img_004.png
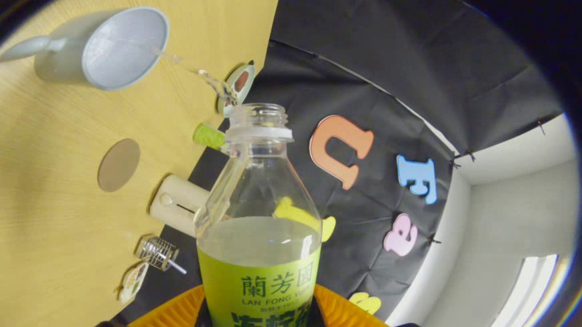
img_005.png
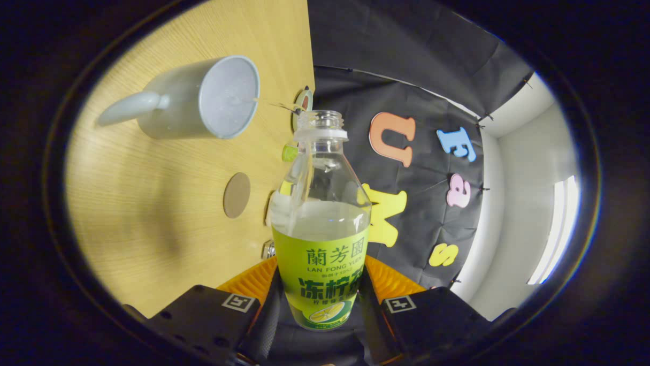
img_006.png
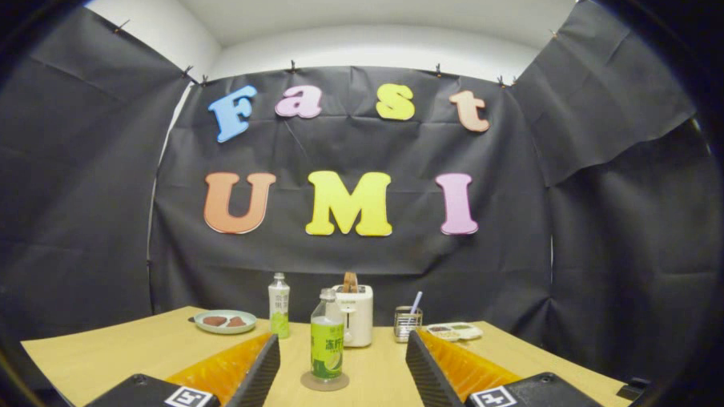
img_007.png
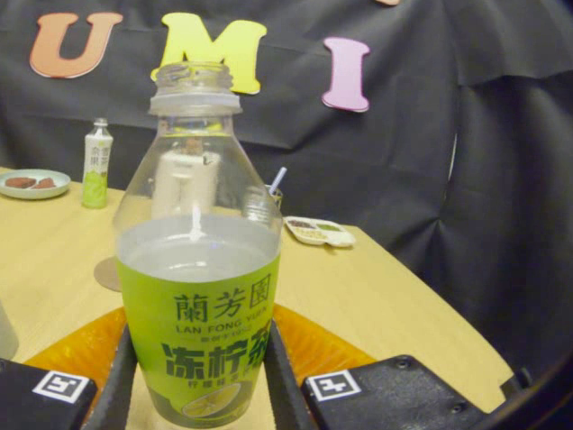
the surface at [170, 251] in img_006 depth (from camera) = 90 centimeters.
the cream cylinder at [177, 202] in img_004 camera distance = 45 centimeters.
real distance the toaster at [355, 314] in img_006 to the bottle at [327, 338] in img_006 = 22 centimeters.
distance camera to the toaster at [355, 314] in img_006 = 60 centimeters.
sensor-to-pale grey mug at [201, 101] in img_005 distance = 9 centimeters.
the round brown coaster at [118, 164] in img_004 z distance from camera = 32 centimeters.
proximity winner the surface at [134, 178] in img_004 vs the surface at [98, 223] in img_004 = The surface at [98, 223] in img_004.
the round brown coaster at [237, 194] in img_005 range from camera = 39 centimeters.
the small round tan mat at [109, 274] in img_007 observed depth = 33 centimeters.
